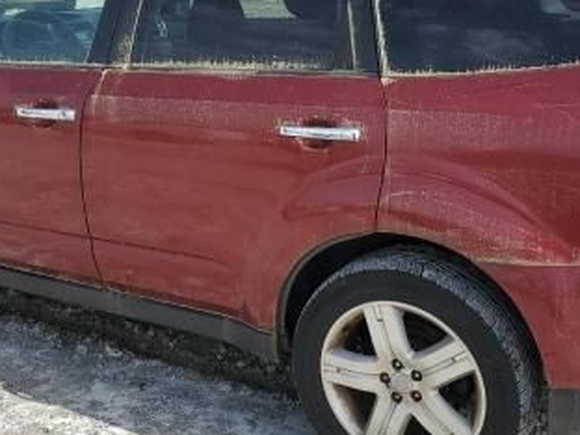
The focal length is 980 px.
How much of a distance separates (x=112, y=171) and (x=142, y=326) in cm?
107

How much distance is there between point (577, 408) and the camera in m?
2.78

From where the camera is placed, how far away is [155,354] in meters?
4.04

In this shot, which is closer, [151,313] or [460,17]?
[460,17]

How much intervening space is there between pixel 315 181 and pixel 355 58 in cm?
39

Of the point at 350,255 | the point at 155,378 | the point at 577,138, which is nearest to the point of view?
the point at 577,138

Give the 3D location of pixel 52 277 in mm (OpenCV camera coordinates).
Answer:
(-911, 232, 3739)

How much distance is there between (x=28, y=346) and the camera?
4088 mm

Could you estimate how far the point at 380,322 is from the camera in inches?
116

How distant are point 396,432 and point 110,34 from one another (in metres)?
1.67

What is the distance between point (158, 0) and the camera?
3.36 m

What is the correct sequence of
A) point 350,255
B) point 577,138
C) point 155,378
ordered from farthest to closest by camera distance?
point 155,378 > point 350,255 > point 577,138

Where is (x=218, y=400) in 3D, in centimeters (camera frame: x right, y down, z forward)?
(-27, 69, 366)

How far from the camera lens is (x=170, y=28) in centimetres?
333

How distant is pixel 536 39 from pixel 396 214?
24.5 inches

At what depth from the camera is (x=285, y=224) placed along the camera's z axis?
3.03 meters

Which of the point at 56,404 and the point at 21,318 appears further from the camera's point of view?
the point at 21,318

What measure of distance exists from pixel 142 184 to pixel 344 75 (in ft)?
2.72

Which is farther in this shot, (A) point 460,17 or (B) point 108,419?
(B) point 108,419

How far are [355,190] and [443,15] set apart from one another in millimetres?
569

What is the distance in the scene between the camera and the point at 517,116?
265 centimetres

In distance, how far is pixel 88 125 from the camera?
3378mm

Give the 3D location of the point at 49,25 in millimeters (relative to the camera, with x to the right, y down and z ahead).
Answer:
(-904, -723, 3640)
